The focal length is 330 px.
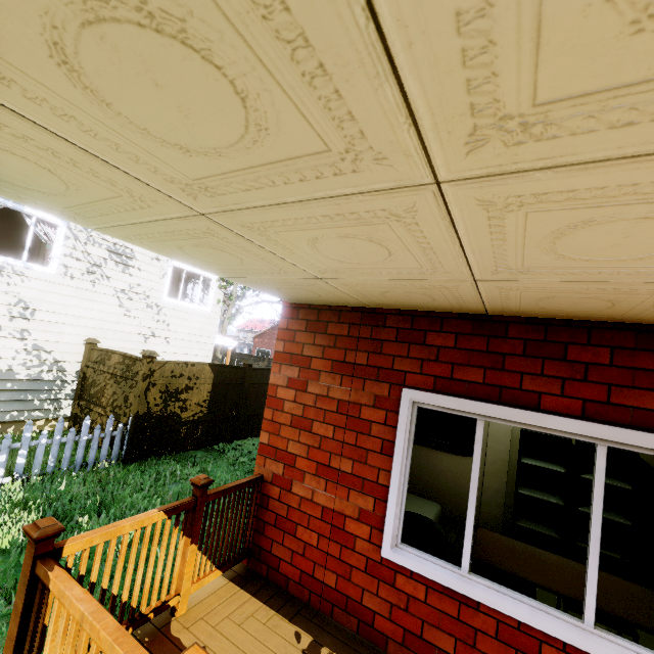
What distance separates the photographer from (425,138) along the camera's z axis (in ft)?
2.48

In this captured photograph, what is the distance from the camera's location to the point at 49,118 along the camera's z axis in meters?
0.90

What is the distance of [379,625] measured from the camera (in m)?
2.68

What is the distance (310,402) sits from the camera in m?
3.33

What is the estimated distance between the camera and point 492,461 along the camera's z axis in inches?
194

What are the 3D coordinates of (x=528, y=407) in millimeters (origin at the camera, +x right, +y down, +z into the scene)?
(1486, 591, 2408)

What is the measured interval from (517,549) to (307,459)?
209 cm

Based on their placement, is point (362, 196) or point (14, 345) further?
point (14, 345)

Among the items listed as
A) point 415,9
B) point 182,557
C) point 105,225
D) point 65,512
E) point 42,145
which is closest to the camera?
point 415,9

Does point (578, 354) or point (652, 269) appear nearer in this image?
point (652, 269)

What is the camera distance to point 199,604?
9.27ft

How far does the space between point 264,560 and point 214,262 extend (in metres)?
3.00

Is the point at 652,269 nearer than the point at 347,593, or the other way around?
the point at 652,269

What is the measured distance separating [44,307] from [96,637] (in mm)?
9373

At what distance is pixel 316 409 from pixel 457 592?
1.79 metres

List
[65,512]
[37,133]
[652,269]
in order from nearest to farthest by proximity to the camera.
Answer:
[37,133] → [652,269] → [65,512]

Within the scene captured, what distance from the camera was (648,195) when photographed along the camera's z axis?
0.84 metres

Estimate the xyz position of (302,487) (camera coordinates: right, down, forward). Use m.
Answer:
(-0.24, 1.58, 3.22)

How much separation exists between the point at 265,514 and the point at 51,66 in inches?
144

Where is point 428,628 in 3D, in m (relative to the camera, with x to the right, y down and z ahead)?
(0.78, 2.31, 2.51)

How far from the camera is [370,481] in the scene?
2.90m

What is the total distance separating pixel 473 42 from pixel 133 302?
11504mm

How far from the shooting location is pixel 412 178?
36.3 inches
